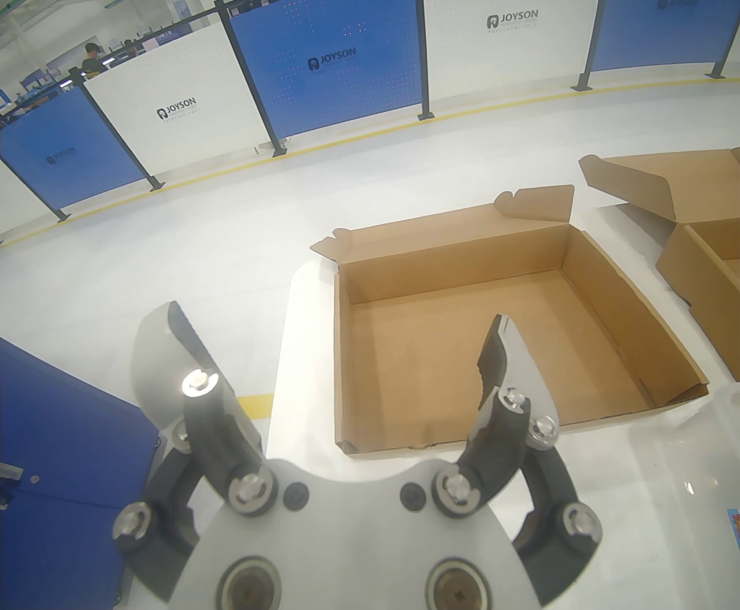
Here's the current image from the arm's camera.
I'd like to know which is nearer the camera: point [122, 22] or point [612, 389].
point [612, 389]
Compute the depth of point [516, 115] in camera coordinates. No need to be exact.
2.4 metres
Find the distance between point [376, 156] and the camera. No need to be exact.
2.4 metres
Estimate the camera's range to point [631, 105]. No need to be exact.
2.1 metres
How far away does point [441, 243] sit from the point where this was shot? No need to be exact.
0.4 metres
